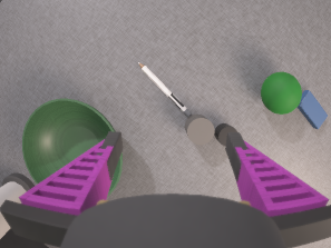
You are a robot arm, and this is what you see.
Looking at this frame, should the TCP go left to align with the block?
Answer:
No
Say the depth of the cylinder. Answer in centimetres.
Answer:
30.8 centimetres
Give the distance from the end effector fingertips to the cap. Answer in centimetres.
Answer:
21.9 centimetres
aim check on the pencil, tolerance 2 centimetres
Answer:
No
